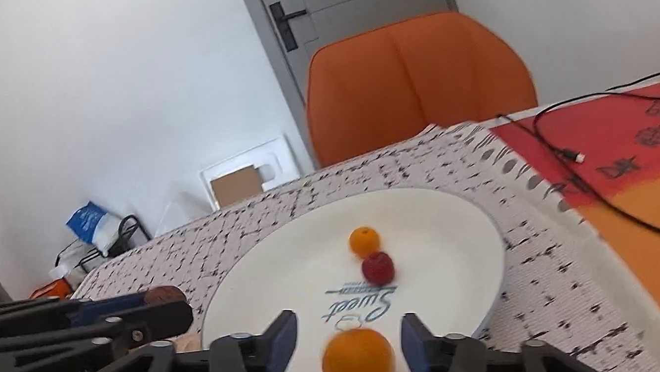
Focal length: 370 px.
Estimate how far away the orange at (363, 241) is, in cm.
27.8
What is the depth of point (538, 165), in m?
0.334
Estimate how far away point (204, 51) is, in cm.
144.7
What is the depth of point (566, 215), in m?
0.236
